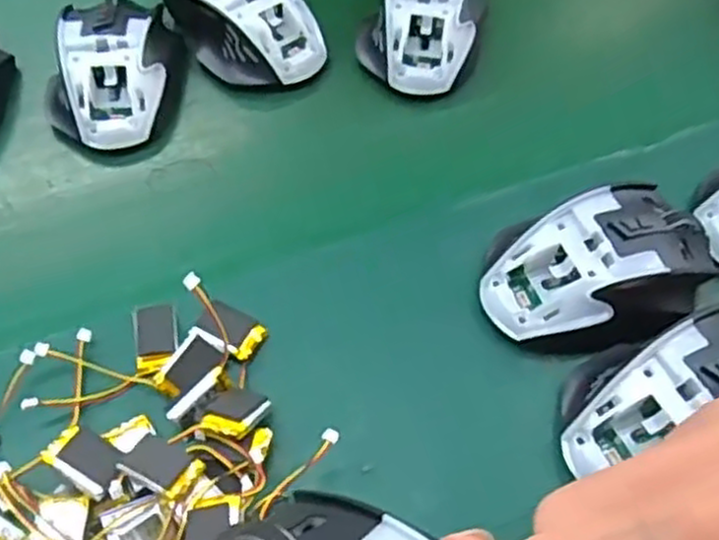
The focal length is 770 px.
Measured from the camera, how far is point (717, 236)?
1.306ft

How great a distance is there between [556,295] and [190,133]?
0.24 m

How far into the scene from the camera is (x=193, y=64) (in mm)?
492

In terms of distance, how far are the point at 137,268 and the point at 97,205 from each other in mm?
46

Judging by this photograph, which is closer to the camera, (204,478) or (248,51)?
(204,478)

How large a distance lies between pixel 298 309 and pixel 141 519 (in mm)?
146

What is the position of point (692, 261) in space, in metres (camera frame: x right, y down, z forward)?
(0.164, -0.004, 0.381)

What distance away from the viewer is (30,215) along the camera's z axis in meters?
0.42

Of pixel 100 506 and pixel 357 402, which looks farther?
pixel 357 402

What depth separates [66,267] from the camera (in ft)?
1.32

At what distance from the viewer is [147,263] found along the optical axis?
0.41 m

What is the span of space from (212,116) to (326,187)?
86mm

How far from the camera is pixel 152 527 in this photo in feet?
0.97

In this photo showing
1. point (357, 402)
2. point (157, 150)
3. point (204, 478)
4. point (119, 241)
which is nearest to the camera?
point (204, 478)

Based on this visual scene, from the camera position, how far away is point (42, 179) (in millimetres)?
430

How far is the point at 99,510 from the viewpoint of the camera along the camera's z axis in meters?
0.31

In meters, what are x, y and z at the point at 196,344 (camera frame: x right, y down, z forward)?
(-0.076, 0.035, 0.353)

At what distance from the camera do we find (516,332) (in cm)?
36.5

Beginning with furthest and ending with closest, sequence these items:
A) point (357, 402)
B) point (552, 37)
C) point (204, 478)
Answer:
point (552, 37) → point (357, 402) → point (204, 478)

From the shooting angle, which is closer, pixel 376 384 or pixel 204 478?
pixel 204 478

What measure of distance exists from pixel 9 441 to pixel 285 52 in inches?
10.77

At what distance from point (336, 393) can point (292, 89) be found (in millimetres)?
208

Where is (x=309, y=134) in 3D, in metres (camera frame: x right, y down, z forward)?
(-0.030, -0.081, 0.466)
